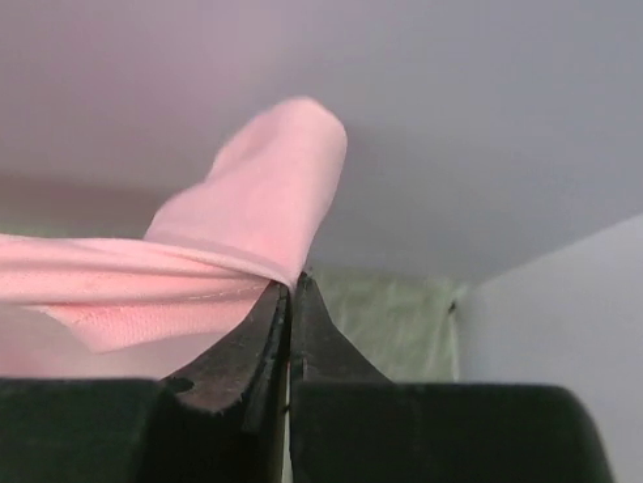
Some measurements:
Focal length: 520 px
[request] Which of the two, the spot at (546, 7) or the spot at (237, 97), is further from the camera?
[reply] The spot at (237, 97)
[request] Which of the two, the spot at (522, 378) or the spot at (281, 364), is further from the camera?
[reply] The spot at (522, 378)
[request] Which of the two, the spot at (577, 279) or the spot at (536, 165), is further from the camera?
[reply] The spot at (577, 279)
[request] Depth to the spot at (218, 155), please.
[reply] 301mm
